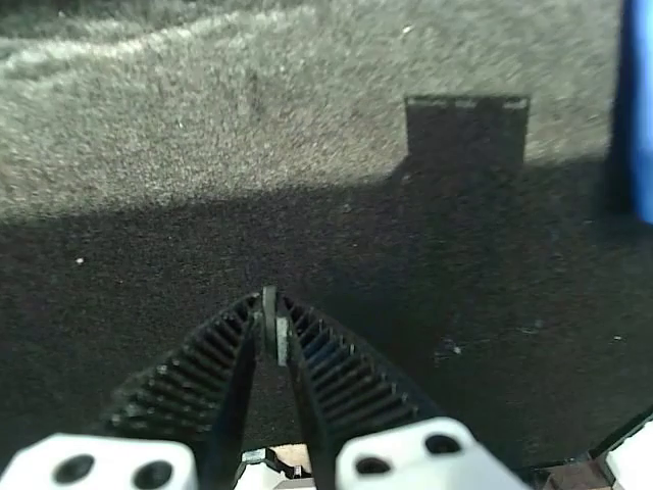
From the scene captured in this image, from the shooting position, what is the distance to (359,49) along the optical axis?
13.1cm

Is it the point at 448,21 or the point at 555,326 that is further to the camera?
the point at 555,326

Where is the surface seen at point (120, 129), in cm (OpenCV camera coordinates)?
(-5.8, -3.2, 13.8)

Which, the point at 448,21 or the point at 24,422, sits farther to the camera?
the point at 24,422

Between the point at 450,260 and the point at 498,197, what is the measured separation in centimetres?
2.9

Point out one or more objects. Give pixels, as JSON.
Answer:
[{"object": "blue shirt", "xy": [638, 113]}]

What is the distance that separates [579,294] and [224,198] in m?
0.143

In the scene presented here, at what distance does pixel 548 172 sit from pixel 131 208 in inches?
5.47

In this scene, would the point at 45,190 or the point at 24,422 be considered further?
the point at 24,422

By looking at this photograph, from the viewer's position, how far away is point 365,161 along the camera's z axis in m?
0.150

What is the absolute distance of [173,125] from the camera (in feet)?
0.455

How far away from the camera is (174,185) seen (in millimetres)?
150

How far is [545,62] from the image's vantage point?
13.6 cm

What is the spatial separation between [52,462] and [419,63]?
0.417 ft

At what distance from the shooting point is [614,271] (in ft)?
0.585

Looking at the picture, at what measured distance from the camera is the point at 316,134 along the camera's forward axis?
0.143 m

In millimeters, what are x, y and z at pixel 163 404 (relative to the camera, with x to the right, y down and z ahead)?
(-28, 31, 87)

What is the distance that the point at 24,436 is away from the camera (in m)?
0.218
